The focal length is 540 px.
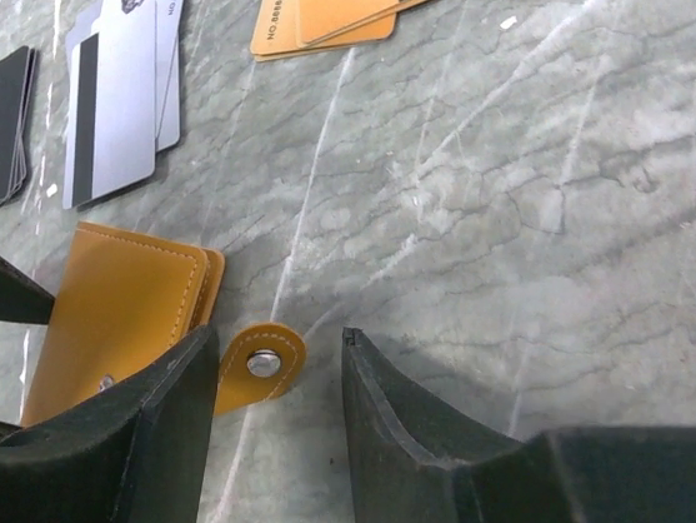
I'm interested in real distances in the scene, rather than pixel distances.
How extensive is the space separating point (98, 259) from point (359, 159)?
9.7 cm

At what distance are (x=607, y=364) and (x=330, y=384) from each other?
71mm

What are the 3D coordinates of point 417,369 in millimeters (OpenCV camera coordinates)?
(18, 29, 146)

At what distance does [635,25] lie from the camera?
14.3 cm

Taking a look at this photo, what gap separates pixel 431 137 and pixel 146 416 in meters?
0.114

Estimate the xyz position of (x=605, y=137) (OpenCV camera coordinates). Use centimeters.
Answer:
(6.3, -3.1, 14.0)

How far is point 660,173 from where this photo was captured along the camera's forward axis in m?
0.132

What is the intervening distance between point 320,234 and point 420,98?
0.051m

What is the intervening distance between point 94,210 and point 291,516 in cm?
14.9

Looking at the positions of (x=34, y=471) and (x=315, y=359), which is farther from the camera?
(x=315, y=359)

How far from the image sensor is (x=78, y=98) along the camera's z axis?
23.9 cm

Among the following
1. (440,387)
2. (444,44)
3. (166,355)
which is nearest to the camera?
(166,355)

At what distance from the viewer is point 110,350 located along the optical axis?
6.76 inches

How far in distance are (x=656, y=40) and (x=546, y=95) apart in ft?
0.088

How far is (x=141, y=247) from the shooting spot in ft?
0.572

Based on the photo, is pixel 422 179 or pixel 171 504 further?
pixel 422 179

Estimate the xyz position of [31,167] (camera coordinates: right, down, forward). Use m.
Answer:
(-0.155, -0.046, 0.252)

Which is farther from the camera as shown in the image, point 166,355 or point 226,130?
point 226,130

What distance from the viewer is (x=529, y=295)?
5.45 inches

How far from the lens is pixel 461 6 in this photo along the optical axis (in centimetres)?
16.6

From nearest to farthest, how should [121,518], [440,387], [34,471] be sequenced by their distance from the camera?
1. [34,471]
2. [121,518]
3. [440,387]

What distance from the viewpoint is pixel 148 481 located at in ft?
0.244

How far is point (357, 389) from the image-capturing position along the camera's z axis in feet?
0.343
